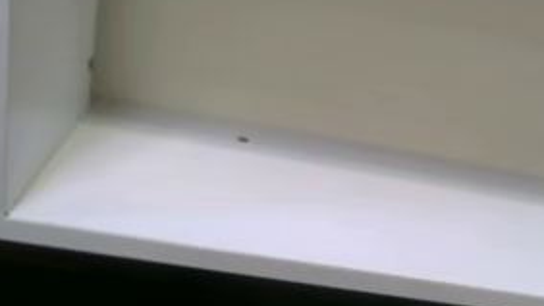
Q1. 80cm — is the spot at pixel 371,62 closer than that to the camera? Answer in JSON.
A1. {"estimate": true}

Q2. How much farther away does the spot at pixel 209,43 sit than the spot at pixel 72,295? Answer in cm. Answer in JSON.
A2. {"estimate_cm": 7.2}

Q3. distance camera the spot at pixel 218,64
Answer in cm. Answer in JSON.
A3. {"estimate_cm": 49.1}

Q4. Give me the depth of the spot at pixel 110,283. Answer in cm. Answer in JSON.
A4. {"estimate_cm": 43.7}

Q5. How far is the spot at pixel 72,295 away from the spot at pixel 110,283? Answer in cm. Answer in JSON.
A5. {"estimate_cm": 3.0}

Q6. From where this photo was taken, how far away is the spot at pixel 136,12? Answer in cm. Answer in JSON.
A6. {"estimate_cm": 47.7}

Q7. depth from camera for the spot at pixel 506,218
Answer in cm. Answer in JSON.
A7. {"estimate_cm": 42.8}

